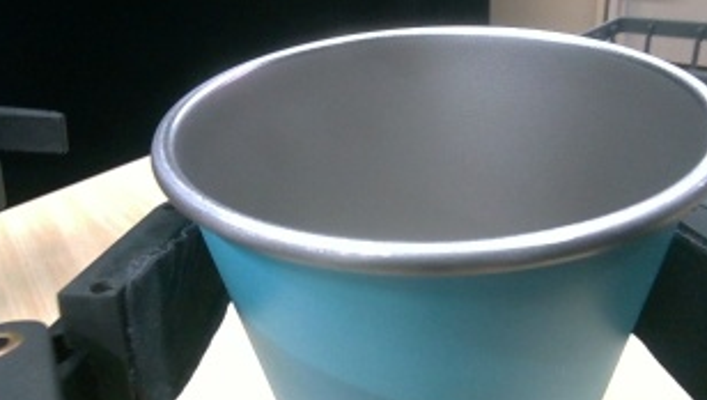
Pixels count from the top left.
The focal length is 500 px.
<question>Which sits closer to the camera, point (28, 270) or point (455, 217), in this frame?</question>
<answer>It's point (455, 217).</answer>
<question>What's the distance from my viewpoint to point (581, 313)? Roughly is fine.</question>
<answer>Somewhere near 5 cm.</answer>
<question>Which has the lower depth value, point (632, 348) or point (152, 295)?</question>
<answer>Pretty sure it's point (152, 295).</answer>
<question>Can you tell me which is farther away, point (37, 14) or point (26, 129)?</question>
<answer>The farther one is point (37, 14).</answer>
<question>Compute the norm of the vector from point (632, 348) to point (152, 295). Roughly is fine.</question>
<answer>About 21 cm apart.</answer>
